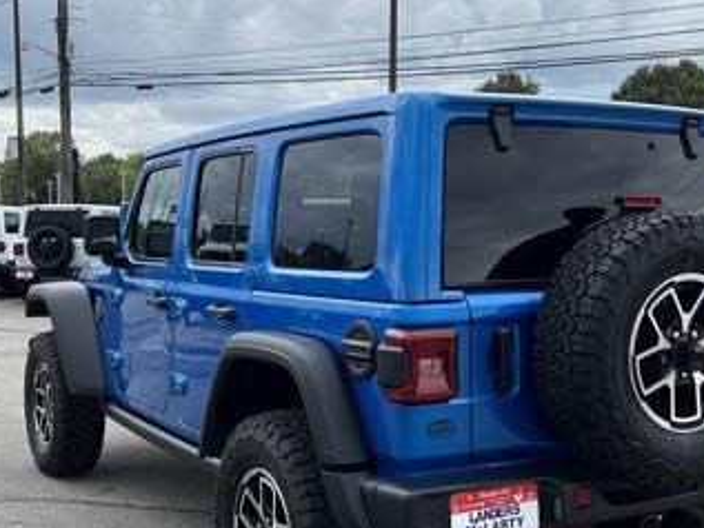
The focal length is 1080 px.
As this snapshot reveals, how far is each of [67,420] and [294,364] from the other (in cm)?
294

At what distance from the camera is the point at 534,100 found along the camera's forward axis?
139 inches

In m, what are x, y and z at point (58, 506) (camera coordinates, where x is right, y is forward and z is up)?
(-1.51, 5.64, -1.26)

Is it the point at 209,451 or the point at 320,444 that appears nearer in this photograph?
the point at 320,444

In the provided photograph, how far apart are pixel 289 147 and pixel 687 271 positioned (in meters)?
1.54

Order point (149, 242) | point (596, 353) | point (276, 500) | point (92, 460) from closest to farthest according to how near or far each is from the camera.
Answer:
point (596, 353) < point (276, 500) < point (149, 242) < point (92, 460)

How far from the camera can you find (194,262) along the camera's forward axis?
179 inches

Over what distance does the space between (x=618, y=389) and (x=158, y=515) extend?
3086 mm

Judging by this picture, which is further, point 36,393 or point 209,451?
point 36,393

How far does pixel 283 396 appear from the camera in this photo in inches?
155

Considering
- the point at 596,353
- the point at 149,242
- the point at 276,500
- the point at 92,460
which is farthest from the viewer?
the point at 92,460

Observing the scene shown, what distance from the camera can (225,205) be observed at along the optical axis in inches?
173

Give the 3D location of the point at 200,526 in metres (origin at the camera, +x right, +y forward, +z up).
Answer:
(-0.73, 5.24, -1.28)

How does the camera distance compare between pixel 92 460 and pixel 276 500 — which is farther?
pixel 92 460

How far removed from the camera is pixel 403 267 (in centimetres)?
324

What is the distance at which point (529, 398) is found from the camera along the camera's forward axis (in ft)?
10.8

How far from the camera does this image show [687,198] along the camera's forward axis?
151 inches

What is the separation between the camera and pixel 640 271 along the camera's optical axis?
307cm

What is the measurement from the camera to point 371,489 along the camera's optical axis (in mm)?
3160

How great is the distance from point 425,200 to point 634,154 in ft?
2.99

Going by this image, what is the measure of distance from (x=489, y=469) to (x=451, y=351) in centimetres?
40

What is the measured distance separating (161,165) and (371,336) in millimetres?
2325

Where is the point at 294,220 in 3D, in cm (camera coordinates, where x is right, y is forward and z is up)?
(-21, 388, 15)
